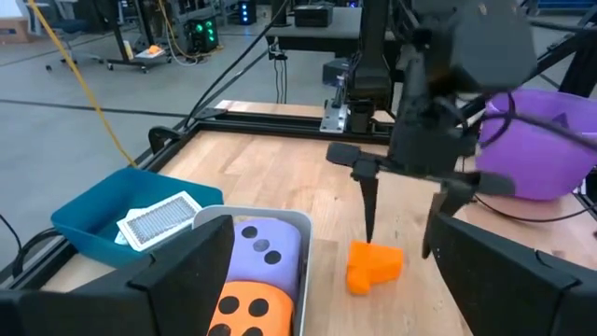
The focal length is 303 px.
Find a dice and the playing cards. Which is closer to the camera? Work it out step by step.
Dice: at (259, 251), depth ≈ 30.0 cm
Playing cards: at (160, 217), depth ≈ 37.6 cm
Comparison: 30.0 < 37.6
Answer: dice
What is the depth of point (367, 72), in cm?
56.5
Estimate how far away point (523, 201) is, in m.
0.486
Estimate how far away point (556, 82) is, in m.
0.541
